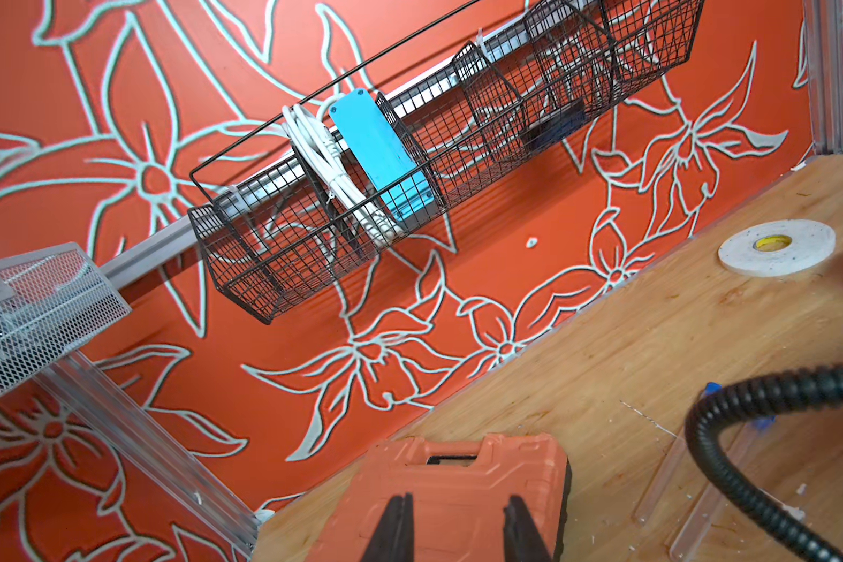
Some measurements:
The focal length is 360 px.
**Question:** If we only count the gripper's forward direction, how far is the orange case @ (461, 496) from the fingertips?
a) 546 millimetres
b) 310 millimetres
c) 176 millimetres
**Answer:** c

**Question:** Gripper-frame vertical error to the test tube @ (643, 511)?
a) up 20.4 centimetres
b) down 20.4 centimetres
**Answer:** b

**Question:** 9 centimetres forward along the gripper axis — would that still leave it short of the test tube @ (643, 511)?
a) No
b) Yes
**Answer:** b

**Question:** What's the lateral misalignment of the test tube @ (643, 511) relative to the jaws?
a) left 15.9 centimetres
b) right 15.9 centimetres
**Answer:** b

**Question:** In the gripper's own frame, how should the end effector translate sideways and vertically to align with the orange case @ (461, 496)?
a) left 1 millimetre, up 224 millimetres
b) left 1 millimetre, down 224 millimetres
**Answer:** b

